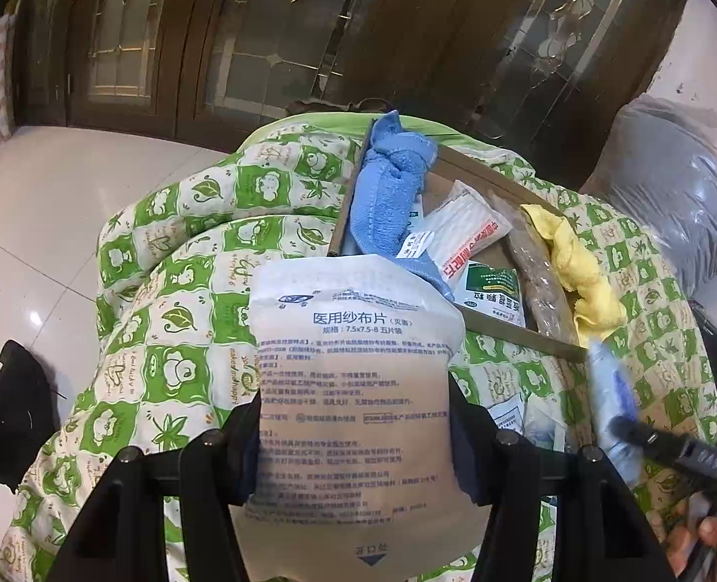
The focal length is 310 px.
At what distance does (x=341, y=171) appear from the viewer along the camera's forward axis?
27.9cm

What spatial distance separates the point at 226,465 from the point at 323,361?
0.148 ft

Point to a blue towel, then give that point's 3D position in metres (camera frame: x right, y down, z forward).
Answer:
(388, 195), at (0.021, -0.067, 0.209)

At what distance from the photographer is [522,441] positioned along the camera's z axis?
0.230ft

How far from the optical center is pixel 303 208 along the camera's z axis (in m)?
0.240

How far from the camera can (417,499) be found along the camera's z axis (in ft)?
0.266

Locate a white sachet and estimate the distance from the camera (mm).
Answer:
[468, 230], 243 mm

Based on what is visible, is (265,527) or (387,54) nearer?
(265,527)

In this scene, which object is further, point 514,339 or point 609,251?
point 609,251

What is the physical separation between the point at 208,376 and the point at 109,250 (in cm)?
16.8

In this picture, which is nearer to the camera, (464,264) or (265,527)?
(265,527)

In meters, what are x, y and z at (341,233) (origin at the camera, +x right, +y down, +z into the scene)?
(-0.011, -0.037, 0.194)

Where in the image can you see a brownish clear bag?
[538,270]

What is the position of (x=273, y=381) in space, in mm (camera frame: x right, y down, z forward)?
(-26, 28, 90)

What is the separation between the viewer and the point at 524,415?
8.22 inches

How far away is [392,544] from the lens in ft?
0.244

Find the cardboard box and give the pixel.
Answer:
(523, 332)

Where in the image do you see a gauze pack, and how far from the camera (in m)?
(353, 399), 0.091 m

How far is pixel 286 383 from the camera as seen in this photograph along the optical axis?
90 millimetres

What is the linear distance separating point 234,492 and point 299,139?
0.929ft

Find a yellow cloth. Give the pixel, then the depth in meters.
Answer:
(580, 265), 0.269 meters

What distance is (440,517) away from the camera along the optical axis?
0.266ft

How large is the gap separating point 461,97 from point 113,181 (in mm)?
1235
